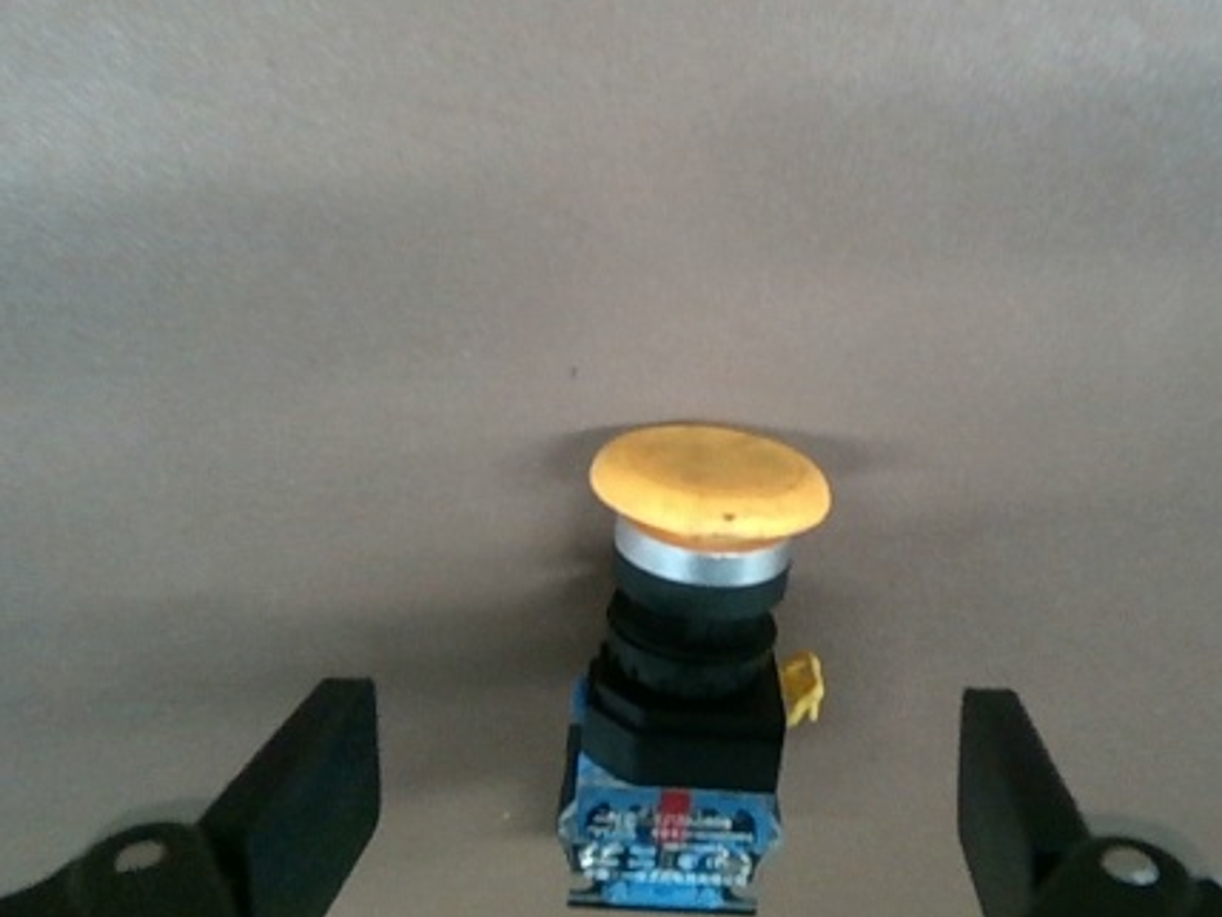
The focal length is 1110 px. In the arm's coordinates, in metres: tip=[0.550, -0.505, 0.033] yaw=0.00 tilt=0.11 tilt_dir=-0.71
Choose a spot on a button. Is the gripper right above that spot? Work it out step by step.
Button: pixel (682, 707)
Where the gripper would land: (667, 733)
Offset right in the image ≈ 0.003 m
Offset up in the image ≈ 0.003 m
Image right, in the arm's axes = (cos(yaw), sin(yaw)) = (cos(0.00), sin(0.00)) = (1.000, 0.000)
Image up, in the arm's axes = (-sin(yaw), cos(yaw)) = (0.000, 1.000)
Move = offset right × image right + offset up × image up = 0.003 × (1.000, 0.000) + 0.003 × (0.000, 1.000) = (0.003, 0.003) m
Target = tip + move = (0.550, -0.505) + (0.003, 0.003) = (0.553, -0.502) m
Distance to move = √(0.003² + 0.003²) = 0.004 m
Lined up (within 0.02 m)? 0.004 < 0.02, so yes
